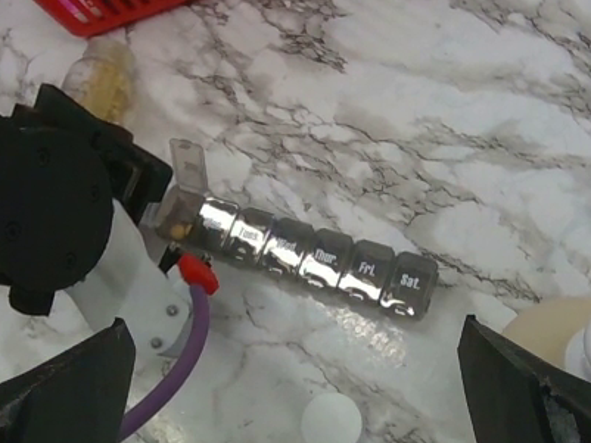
(1) Is the surface at (335, 395) farther from the camera than the surface at (105, 311), or is it the other way around?
Solution: The surface at (335, 395).
(2) By how much does the camera's distance to the surface at (131, 87) exceed its distance to the surface at (81, 230)? Answer in centimetres.
Solution: 29.2 cm.
(3) Which of the surface at (407, 77) and the surface at (389, 370) is at the greater distance from the camera?
Solution: The surface at (407, 77).
